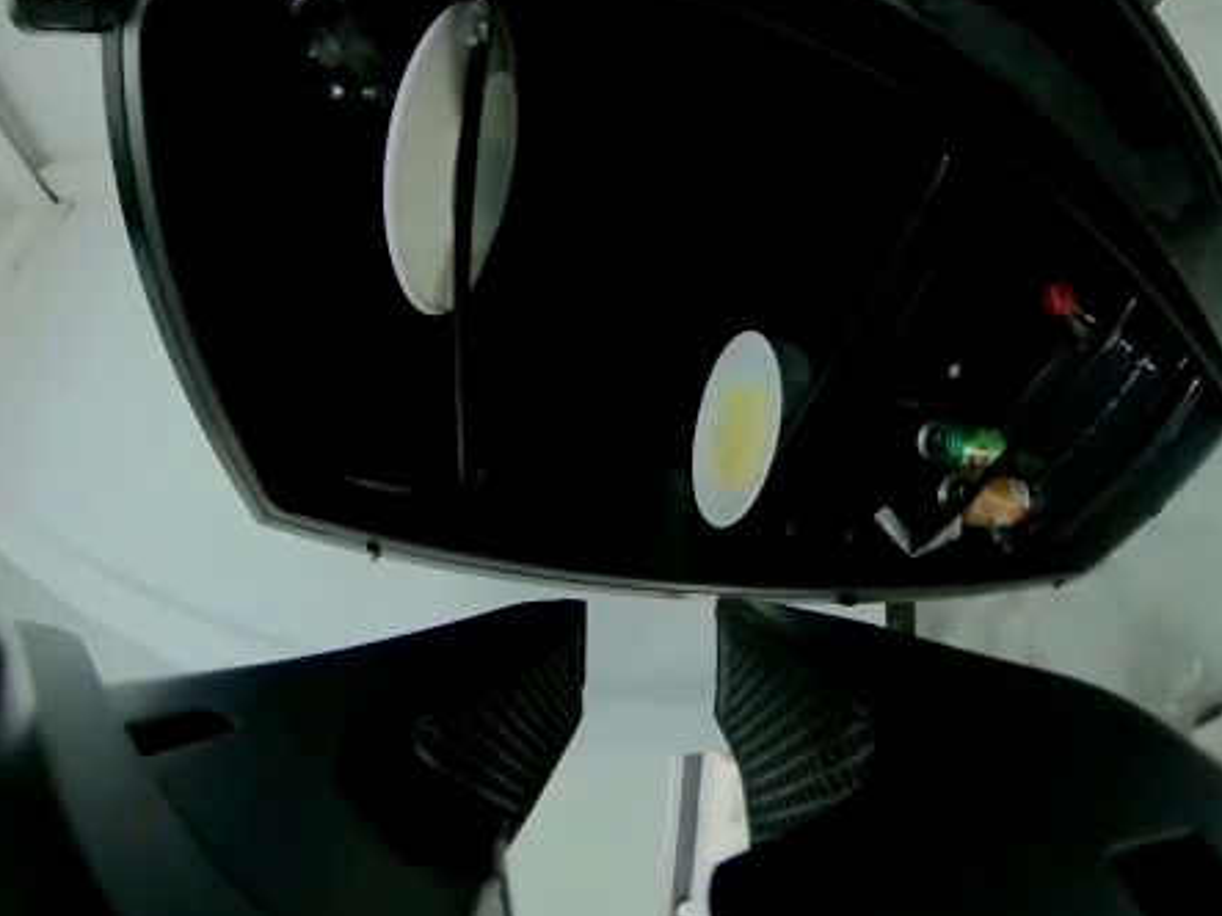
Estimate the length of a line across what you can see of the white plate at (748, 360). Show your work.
Real size ≈ 15.0 cm
Opposite edges: (717, 528), (755, 336)
Size in the image = √((755 − 717)² + (528 − 336)²) = 196 px
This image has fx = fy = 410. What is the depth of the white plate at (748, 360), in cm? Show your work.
Depth = focal length × real size / size in the image = 410 × 15.0 / 196 = 31.4 cm
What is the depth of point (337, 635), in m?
0.52
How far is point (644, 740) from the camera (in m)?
0.58
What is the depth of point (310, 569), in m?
0.55
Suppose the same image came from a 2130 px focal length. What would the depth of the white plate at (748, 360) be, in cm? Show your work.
Depth = focal length × real size / size in the image = 2130 × 15.0 / 196 = 163.0 cm
